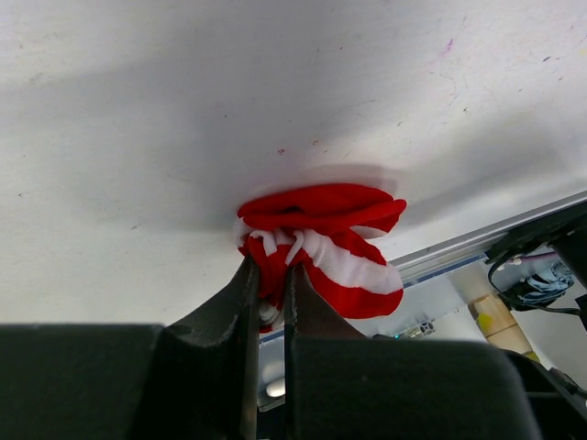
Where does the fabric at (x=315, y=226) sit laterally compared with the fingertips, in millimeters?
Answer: About 15 millimeters right.
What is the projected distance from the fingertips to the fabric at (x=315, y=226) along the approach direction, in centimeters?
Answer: 0.9 centimeters or so.
